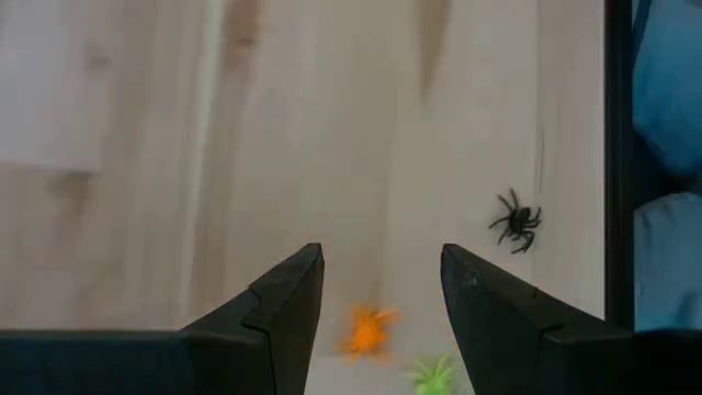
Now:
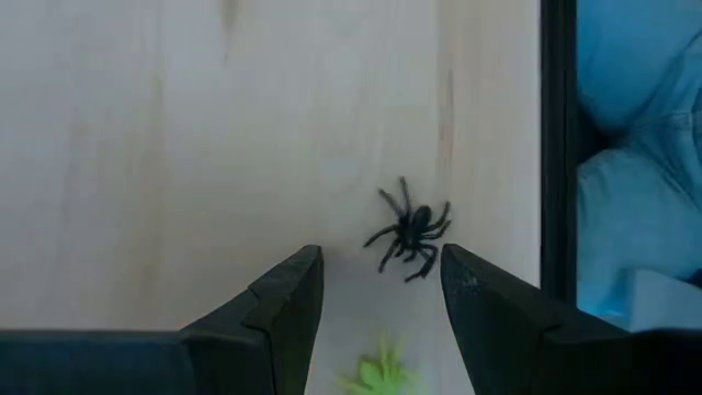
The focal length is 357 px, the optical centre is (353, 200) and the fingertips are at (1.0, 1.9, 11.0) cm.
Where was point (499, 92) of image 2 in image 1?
[576, 139]
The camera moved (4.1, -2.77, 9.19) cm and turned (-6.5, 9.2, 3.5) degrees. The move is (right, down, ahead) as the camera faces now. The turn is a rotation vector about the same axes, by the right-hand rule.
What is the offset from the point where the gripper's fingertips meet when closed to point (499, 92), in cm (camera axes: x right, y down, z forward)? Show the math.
Same point in image 1: (576, 139)
Lens distortion: small
With the camera's turn undone = (576, 139) rotated by (6.5, -9.2, -3.5) degrees = (503, 92)
Parallax in x = 503 − 499 = 4 px, too small to triangulate
Estimated depth ≈ 14.8 cm
Right of the camera = (x − centre x) × depth / focal length = (499 − 353) × 14.8 / 357 = 6.1 cm
Down from the camera = (y − centre y) × depth / focal length = (92 − 200) × 14.8 / 357 = -4.5 cm
Offset = (right, down, depth) − fingertips = (6.1, -4.5, 14.8) − (1.0, 1.9, 11.0) = (5.1, -6.4, 3.8) cm
Between the fingers? no
